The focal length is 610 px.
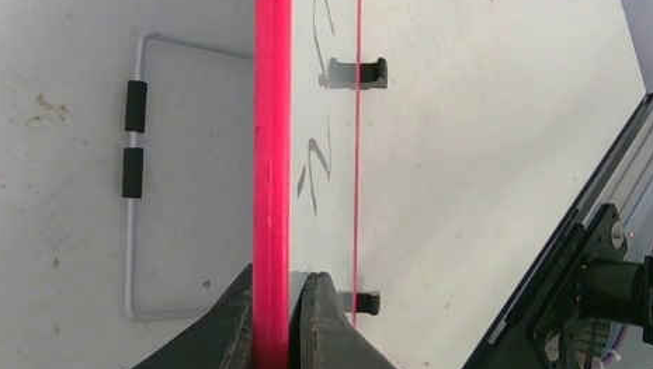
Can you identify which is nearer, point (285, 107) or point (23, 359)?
point (285, 107)

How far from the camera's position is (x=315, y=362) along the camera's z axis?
8.6cm

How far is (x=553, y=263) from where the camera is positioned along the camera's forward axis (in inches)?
23.27

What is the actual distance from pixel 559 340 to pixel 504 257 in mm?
126

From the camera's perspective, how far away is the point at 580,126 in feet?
2.066

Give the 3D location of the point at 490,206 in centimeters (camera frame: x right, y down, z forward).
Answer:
(14.1, 2.0, 52.8)

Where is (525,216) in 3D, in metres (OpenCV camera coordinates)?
(0.184, 0.030, 0.566)

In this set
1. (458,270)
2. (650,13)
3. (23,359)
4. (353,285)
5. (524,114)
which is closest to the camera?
(23,359)

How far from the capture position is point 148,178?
1.058 ft

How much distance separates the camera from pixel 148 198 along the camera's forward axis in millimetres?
322

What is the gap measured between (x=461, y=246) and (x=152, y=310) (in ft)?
0.895

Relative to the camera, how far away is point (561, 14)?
60.1 centimetres

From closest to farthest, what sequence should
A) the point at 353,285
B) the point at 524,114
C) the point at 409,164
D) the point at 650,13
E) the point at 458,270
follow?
1. the point at 353,285
2. the point at 409,164
3. the point at 458,270
4. the point at 524,114
5. the point at 650,13

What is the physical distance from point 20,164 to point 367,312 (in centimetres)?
24.7

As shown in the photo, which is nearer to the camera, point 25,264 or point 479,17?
point 25,264

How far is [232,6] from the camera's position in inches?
14.09

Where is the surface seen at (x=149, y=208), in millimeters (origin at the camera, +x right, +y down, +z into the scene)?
(-95, 13, 322)

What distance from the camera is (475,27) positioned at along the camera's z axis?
0.511m

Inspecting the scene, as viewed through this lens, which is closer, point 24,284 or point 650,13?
point 24,284

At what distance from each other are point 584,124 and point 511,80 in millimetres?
138

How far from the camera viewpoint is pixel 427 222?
0.473 m

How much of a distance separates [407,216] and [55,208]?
256 mm

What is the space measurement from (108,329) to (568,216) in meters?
0.472
